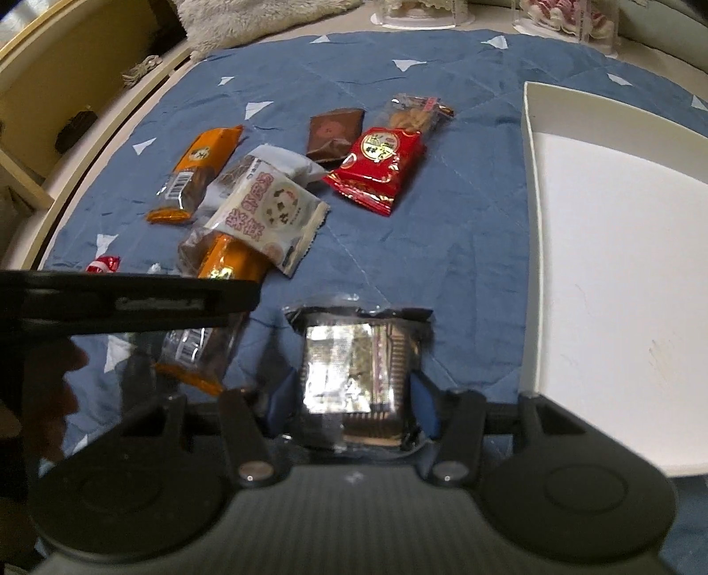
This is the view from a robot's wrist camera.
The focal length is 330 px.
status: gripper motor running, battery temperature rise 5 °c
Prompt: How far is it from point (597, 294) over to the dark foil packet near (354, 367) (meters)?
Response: The actual distance between point (597, 294) and the dark foil packet near (354, 367) is close to 0.164 m.

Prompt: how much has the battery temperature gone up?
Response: the battery temperature has gone up by 5 °c.

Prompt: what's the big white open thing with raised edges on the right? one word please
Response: tray

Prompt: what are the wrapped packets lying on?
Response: a blue patterned cloth

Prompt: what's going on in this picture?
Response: a black gripper is reaching toward a clear-wrapped packet on a blue cloth, with several other snack-like packets and a white tray nearby.

